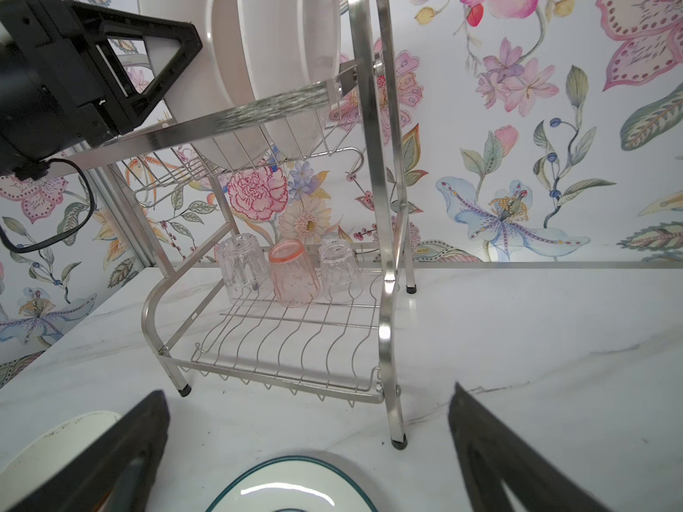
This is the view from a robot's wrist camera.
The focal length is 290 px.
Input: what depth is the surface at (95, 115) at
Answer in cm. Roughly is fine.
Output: 14 cm.
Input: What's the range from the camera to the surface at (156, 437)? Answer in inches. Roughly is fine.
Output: 3 in.
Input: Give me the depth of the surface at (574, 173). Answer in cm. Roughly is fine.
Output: 47 cm.
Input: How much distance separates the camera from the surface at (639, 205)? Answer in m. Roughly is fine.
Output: 0.47 m.
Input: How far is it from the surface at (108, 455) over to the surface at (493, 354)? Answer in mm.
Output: 410 mm.
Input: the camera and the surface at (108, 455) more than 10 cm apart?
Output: No.
